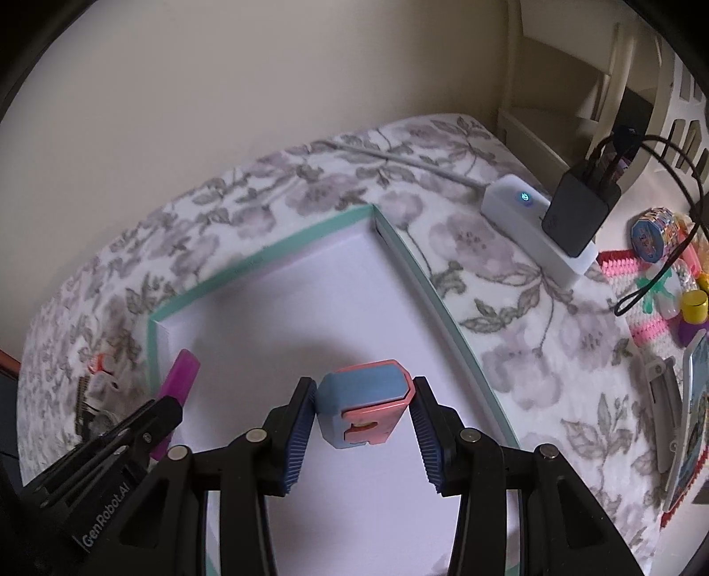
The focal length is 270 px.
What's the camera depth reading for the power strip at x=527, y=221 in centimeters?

18.6cm

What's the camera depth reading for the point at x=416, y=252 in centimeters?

21.7cm

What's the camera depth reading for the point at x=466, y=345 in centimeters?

15.0cm

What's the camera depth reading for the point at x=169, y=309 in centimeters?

20.2cm

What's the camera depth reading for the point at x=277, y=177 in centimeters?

29.1cm

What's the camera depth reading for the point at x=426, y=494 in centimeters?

14.0cm

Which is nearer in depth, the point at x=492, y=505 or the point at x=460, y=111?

the point at x=492, y=505

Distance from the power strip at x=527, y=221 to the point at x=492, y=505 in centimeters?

21.4cm

